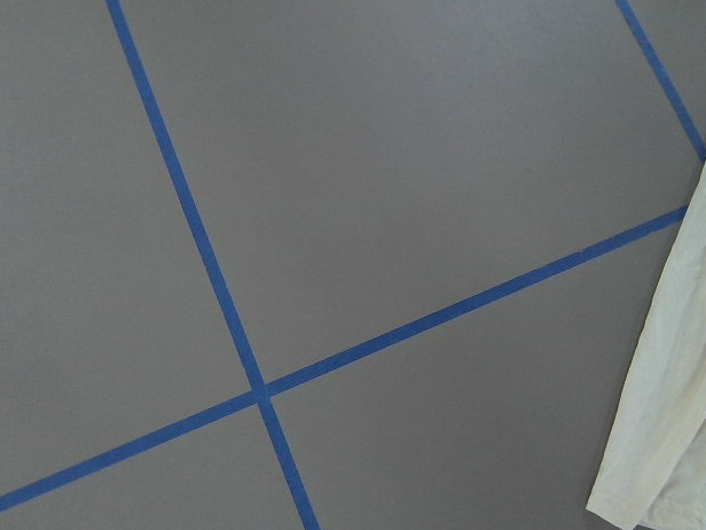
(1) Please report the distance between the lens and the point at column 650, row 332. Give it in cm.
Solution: 40.3 cm
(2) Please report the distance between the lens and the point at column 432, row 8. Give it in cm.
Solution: 44.8 cm
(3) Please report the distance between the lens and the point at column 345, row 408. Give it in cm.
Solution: 39.2 cm
